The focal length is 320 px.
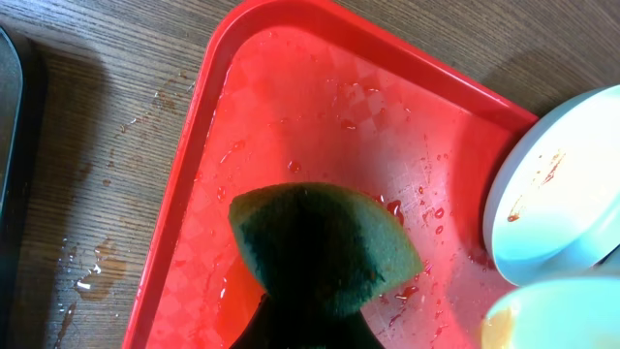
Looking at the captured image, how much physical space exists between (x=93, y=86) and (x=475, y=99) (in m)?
0.228

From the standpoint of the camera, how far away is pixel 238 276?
203 mm

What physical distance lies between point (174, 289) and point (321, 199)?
0.511 ft

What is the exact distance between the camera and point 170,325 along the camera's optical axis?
7.73 inches

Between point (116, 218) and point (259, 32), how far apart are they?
4.99 inches

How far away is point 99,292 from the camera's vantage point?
178 millimetres

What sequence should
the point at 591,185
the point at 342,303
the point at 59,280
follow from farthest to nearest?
the point at 591,185 → the point at 59,280 → the point at 342,303

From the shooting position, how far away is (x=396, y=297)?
0.256 metres

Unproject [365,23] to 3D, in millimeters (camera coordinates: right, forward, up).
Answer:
(30, 171, 83)

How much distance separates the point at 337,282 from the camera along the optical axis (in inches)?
2.67

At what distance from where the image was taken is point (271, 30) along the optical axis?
0.553 feet

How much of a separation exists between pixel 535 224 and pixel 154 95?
0.316 meters

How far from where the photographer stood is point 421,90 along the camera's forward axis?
210 millimetres

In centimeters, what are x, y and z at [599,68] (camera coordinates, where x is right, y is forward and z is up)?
(24.6, 26.6, 9.1)

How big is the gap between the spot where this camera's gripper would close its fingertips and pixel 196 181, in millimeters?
108

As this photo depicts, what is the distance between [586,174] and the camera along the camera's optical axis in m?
0.272

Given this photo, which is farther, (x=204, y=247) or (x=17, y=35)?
(x=204, y=247)

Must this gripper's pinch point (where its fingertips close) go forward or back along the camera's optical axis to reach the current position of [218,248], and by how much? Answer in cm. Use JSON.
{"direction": "forward", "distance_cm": 9.7}

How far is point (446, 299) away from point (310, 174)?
18.1 cm

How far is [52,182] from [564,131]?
1.111 feet

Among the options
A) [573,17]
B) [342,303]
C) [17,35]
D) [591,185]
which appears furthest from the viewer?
[591,185]

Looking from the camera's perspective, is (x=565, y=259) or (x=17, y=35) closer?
(x=17, y=35)

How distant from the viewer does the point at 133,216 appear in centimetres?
17.3

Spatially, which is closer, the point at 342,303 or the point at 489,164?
the point at 342,303

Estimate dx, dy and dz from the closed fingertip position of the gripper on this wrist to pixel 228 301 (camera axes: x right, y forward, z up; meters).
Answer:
(-0.053, 0.110, -0.048)

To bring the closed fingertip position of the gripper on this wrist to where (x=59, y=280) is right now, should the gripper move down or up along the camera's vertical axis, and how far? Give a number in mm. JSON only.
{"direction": "down", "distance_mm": 24}

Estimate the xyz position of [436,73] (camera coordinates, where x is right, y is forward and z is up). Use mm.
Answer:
(79, 196, 64)
